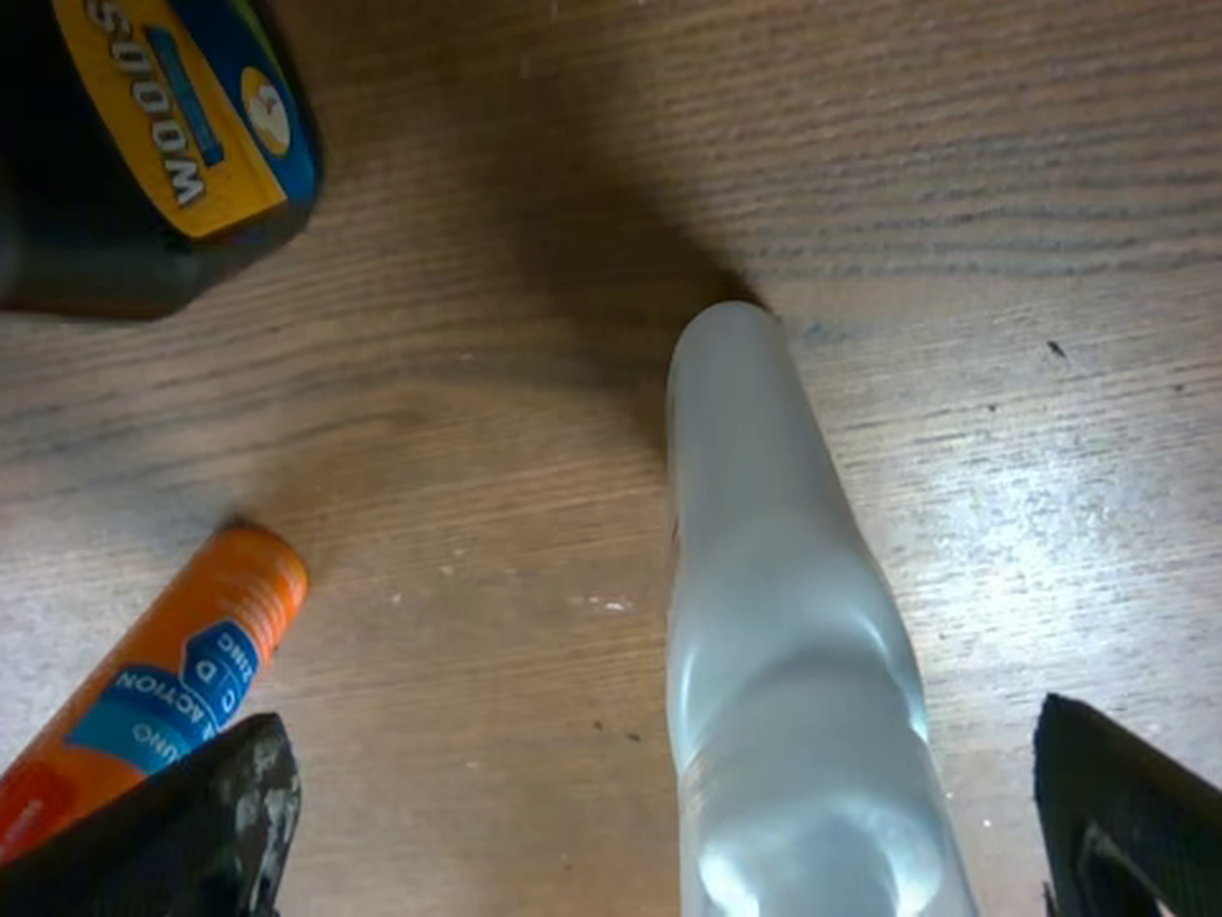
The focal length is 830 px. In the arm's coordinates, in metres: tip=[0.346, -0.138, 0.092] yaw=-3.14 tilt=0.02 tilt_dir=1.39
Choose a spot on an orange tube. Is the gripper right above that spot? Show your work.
Orange tube: pixel (156, 701)
Where the gripper would land: (636, 414)
Gap right in the image ≈ -0.091 m
Gap up in the image ≈ -0.038 m
Image right, in the arm's axes = (cos(yaw), sin(yaw)) = (cos(-3.14), sin(-3.14)) = (-1.000, -0.002)
Image up, in the arm's axes = (-sin(yaw), cos(yaw)) = (0.002, -1.000)
Move = gap right × image right + gap up × image up = -0.091 × (-1.000, -0.002) + (-0.038) × (0.002, -1.000) = (0.091, 0.038) m
Target = tip + move = (0.346, -0.138) + (0.091, 0.038) = (0.437, -0.100) m
Length of the move = √(0.091² + 0.038²) = 0.099 m
Lined up (within 0.02 m)? 0.099 ≥ 0.02, so no
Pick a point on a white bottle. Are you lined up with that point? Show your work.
White bottle: pixel (818, 839)
Where the gripper would land: (636, 414)
Gap right in the image ≈ 0.018 m
Gap up in the image ≈ 0.005 m (measured parallel to the ground, though from here the point appears below the landing spot)
Image right, in the arm's axes = (cos(yaw), sin(yaw)) = (cos(-3.14), sin(-3.14)) = (-1.000, -0.002)
Image up, in the arm's axes = (-sin(yaw), cos(yaw)) = (0.002, -1.000)
Move = gap right × image right + gap up × image up = 0.018 × (-1.000, -0.002) + 0.005 × (0.002, -1.000) = (-0.018, -0.005) m
Target = tip + move = (0.346, -0.138) + (-0.018, -0.005) = (0.328, -0.143) m
Length of the move = √((-0.018)² + (-0.005)²) = 0.019 m
Lined up (within 0.02 m)? 0.019 < 0.02, so yes
